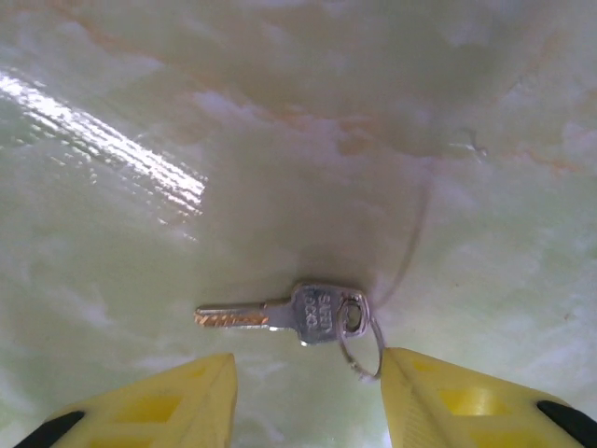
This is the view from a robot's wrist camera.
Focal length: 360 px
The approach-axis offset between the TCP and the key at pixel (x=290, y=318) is 2.0 cm.
